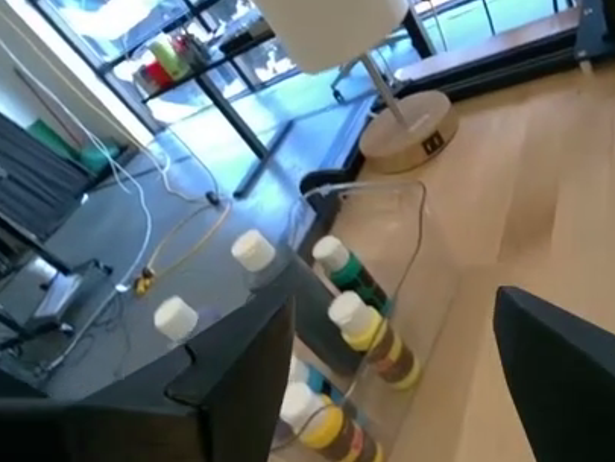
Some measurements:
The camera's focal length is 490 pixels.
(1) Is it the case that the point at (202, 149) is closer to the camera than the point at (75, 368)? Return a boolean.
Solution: False
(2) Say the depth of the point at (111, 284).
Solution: 3.15 m
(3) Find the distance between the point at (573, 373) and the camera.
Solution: 0.07 m
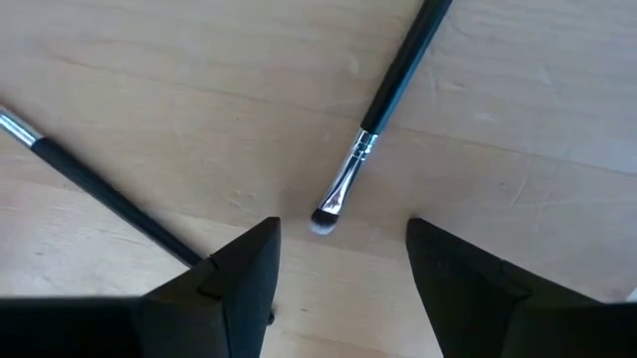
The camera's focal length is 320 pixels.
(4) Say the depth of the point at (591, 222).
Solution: 0.10 m
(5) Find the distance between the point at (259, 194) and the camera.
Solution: 0.11 m
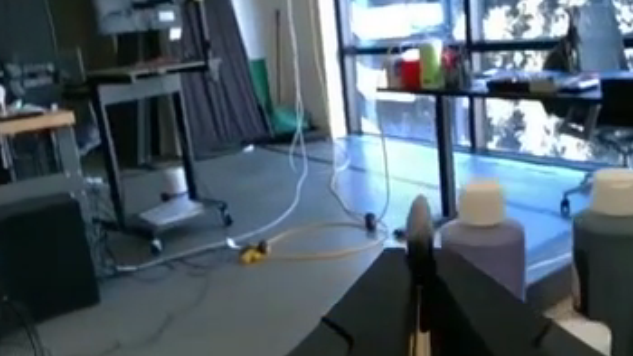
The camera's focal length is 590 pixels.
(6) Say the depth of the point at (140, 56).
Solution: 3.28 m
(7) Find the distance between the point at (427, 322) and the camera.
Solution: 0.09 m
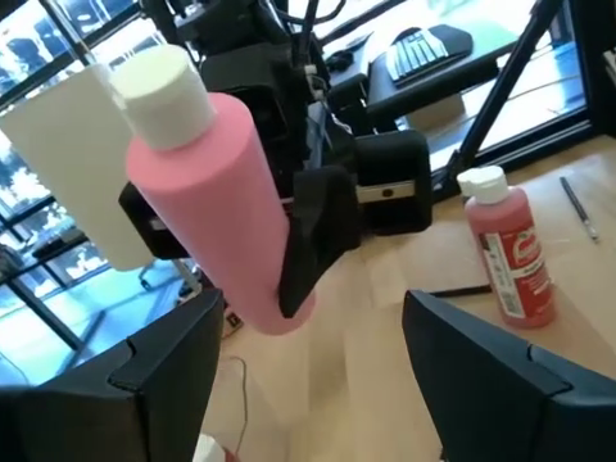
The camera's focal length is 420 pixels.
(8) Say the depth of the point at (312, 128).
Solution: 0.26 m
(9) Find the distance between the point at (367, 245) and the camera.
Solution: 0.66 m
